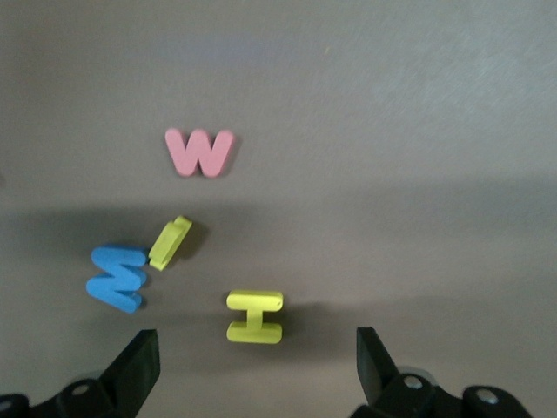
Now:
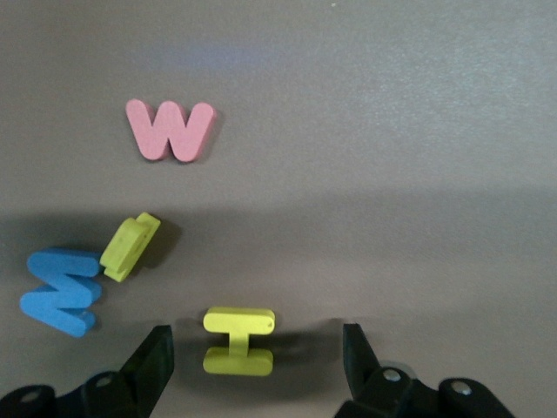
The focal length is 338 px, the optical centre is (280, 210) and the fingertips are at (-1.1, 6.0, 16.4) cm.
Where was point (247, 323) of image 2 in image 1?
[261, 302]
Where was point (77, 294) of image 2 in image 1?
[128, 280]
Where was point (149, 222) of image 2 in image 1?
[183, 224]
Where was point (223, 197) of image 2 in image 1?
[241, 202]
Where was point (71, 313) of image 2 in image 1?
[124, 294]
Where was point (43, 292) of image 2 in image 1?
[104, 278]
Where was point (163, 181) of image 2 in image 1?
[194, 192]
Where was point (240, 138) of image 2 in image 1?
[254, 156]
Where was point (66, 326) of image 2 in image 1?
[121, 304]
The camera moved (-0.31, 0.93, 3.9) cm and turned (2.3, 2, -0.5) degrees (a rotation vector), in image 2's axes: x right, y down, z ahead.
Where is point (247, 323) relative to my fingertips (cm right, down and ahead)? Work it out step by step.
Match in image 1: (261, 302)
Lens distortion: small
Corrected for the turn = (261, 302) rotated by (-2.3, -2, 0.5) degrees = (248, 317)
Shift in y = 317 − 323 = -6 px, too small to triangulate
Depth by eye ≈ 15.0 cm
Right of the camera = (x − centre x) × depth / focal length = (247 − 280) × 15.0 / 338 = -1.5 cm
Down from the camera = (y − centre y) × depth / focal length = (323 − 210) × 15.0 / 338 = 5.0 cm
Offset = (right, down, depth) − fingertips = (-1.5, 5.0, 15.0) − (-1.1, 6.0, 16.4) = (-0.4, -1.0, -1.4) cm
Is that point where the fingertips would close? maybe
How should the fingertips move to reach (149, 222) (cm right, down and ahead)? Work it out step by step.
Match in image 1: (183, 224)
Lens distortion: small
Corrected for the turn = (183, 224) rotated by (-2.3, -2, 0.5) degrees = (170, 237)
Shift in x = 170 − 149 = 21 px
Pixels from centre = 170 − 280 = -110 px
Depth = (focal length × move right − pixels from centre × move ahead) / shift = (338 × (-0.31) − (-110) × 3.9) / 21 = (-104.78 − (-429)) / 21 = 324.22 / 21 = 15.4 cm
Right of the camera = (x − centre x) × depth / focal length = (149 − 280) × 15.4 / 338 = -6.0 cm
Down from the camera = (y − centre y) × depth / focal length = (222 − 210) × 15.4 / 338 = 0.5 cm
Offset = (right, down, depth) − fingertips = (-6.0, 0.5, 15.4) − (-1.1, 6.0, 16.4) = (-4.9, -5.5, -1.0) cm
Is that point where the fingertips would close? no
